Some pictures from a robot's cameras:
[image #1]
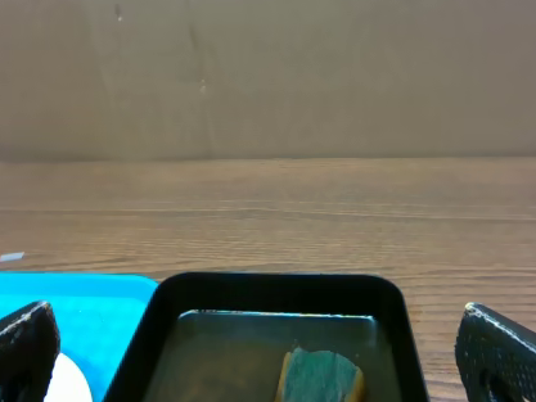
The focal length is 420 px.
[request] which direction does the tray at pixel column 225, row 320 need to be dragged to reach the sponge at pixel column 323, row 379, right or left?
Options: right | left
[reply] right
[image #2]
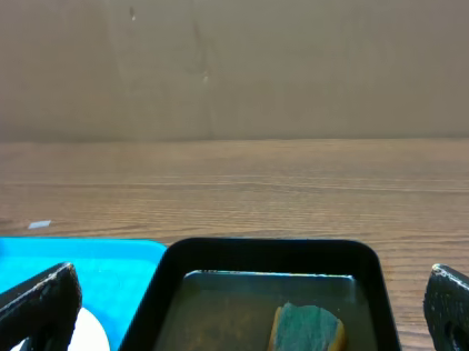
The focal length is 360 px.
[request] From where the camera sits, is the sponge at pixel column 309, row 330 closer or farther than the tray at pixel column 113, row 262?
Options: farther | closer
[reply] closer
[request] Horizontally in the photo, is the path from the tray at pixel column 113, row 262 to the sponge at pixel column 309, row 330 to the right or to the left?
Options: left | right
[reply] right
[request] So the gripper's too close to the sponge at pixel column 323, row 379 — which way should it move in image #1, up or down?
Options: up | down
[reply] up
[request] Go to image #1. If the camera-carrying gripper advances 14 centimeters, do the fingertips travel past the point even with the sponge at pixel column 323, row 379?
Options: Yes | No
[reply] Yes
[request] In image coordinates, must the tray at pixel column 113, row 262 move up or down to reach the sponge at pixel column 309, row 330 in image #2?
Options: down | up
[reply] down
